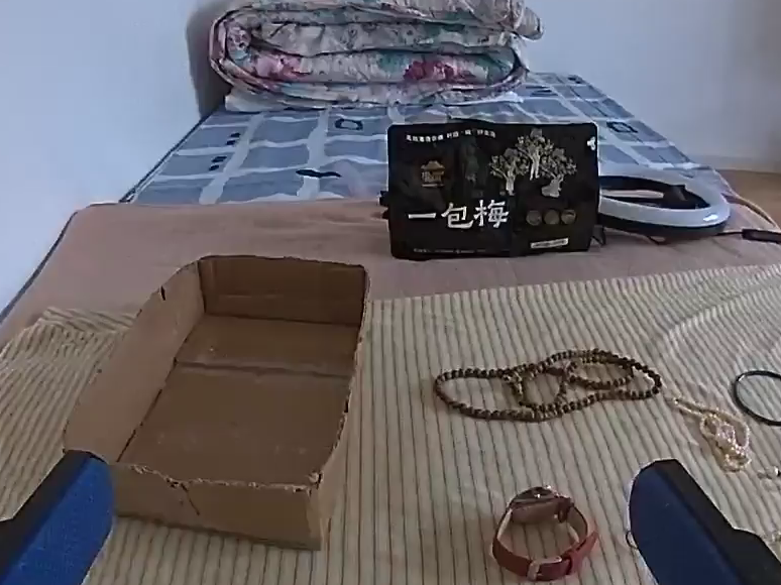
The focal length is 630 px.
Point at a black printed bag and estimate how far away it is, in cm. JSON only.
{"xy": [467, 186], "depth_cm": 65.9}
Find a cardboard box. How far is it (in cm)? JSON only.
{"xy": [215, 410], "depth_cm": 46.0}
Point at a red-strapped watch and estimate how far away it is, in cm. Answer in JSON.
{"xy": [541, 504], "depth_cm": 35.6}
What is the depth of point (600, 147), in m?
1.101
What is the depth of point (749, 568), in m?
0.071
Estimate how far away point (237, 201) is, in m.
0.874
